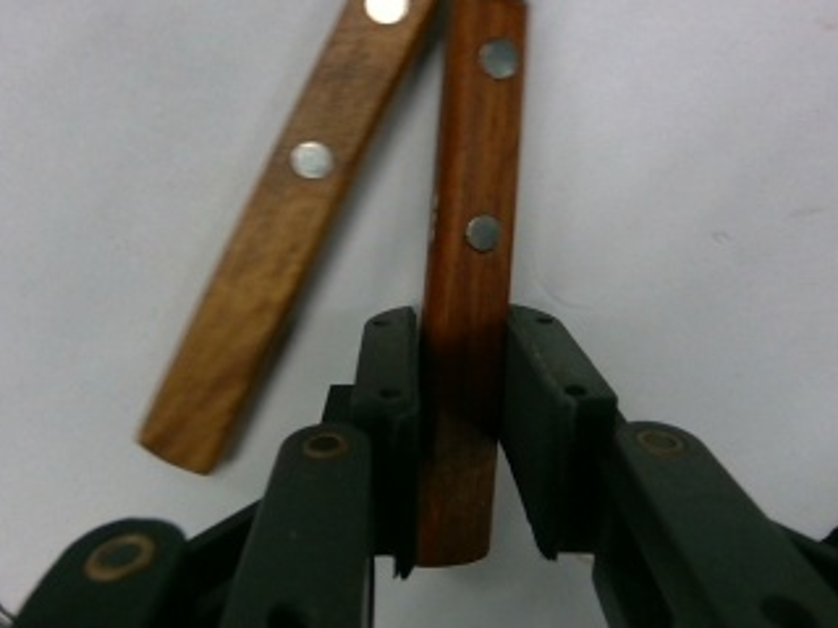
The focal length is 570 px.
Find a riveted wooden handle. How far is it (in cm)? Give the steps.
Location: (221, 359)
Edge pixels: (246, 205), (320, 240)
Apparent size = √((320 − 246)² + (240 − 205)²) = 82 px
Physical size ≈ 1.4 cm
Distance = focal length × physical size ÷ apparent size = 570 × 1.4 ÷ 82 = 9.7 cm
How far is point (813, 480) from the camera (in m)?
0.113
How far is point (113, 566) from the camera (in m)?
0.054
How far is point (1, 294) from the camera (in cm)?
10.9
